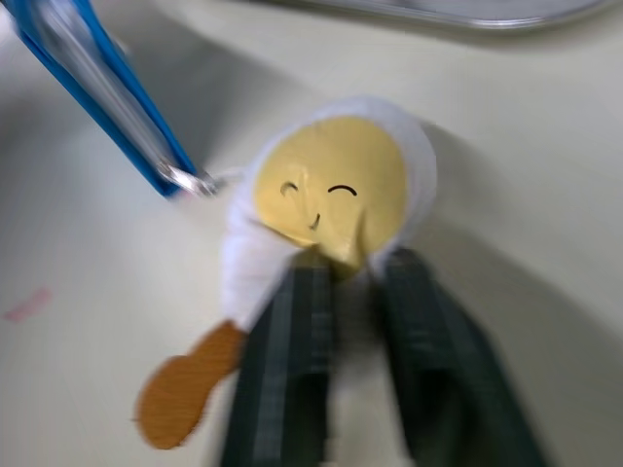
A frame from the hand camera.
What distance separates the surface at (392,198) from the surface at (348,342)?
Roughly 0.036 metres in a straight line.
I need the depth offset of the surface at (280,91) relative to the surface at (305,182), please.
Around 0.091 metres, I think.
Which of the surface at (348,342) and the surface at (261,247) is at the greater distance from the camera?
That's the surface at (261,247).
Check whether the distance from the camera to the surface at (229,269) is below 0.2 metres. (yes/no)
yes
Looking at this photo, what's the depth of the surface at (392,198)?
Looks like 0.094 metres.
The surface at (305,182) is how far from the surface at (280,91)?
Estimated: 0.109 metres.
